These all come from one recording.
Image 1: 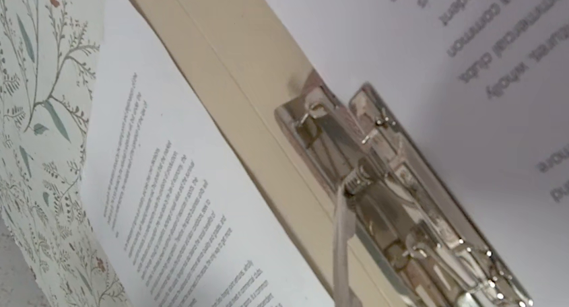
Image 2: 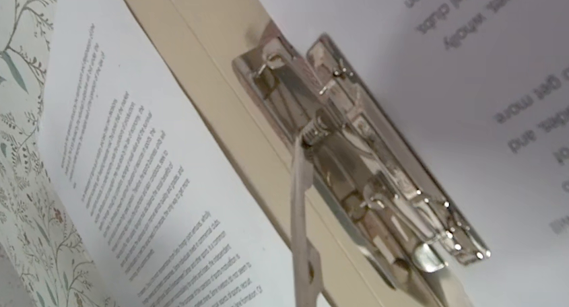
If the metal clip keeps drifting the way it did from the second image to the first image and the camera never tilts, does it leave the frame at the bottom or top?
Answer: Bottom.
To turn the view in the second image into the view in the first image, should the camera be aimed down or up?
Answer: Up.
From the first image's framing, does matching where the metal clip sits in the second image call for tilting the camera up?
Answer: No.
